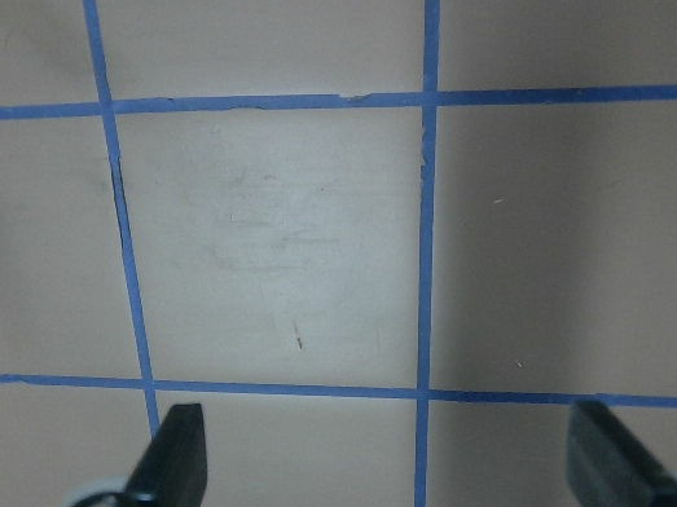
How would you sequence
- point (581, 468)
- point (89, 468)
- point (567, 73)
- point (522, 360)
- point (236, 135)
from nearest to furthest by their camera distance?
1. point (581, 468)
2. point (567, 73)
3. point (236, 135)
4. point (522, 360)
5. point (89, 468)

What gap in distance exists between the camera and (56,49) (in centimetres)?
44.6

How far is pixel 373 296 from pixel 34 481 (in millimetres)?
391

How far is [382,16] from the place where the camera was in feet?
1.350

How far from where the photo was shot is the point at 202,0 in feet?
1.386

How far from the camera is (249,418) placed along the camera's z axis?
1.749ft

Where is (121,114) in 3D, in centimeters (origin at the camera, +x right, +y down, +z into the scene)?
(-16.3, -10.4, 45.6)

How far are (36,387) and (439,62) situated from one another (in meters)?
0.447

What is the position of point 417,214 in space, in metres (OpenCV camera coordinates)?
(0.059, -0.030, 0.454)

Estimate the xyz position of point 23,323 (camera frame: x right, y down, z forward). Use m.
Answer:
(-0.275, 0.062, 0.529)

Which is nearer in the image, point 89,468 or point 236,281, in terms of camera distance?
point 236,281

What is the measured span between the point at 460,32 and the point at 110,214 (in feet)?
0.976

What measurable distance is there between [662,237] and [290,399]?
320mm

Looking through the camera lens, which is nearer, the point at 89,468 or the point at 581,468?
the point at 581,468

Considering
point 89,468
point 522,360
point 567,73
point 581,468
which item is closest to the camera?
point 581,468

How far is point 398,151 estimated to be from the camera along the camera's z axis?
0.441 metres

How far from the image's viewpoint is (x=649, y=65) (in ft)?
1.317

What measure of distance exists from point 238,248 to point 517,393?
10.04 inches

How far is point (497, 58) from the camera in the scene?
0.412 m

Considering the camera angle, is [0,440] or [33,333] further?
[0,440]

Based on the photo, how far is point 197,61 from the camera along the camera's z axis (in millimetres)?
437

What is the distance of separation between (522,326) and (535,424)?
0.302ft

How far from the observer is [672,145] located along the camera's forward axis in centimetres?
41.6
